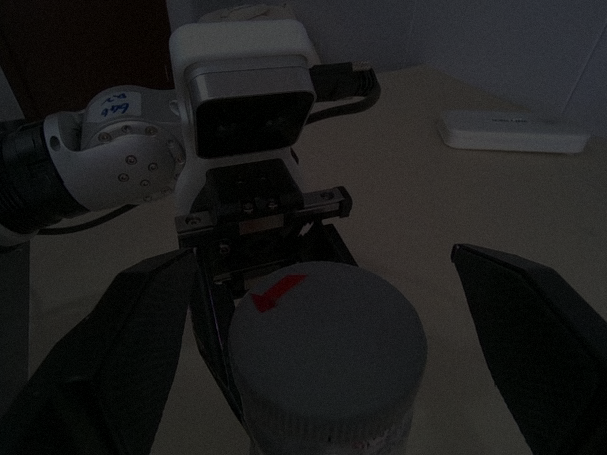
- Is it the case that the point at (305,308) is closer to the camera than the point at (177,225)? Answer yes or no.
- yes
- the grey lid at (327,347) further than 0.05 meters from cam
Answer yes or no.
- yes
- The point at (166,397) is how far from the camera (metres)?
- about 0.079 meters
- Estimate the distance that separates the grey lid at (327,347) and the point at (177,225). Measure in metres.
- about 0.090 meters
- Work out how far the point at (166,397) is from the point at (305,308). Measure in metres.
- about 0.036 meters
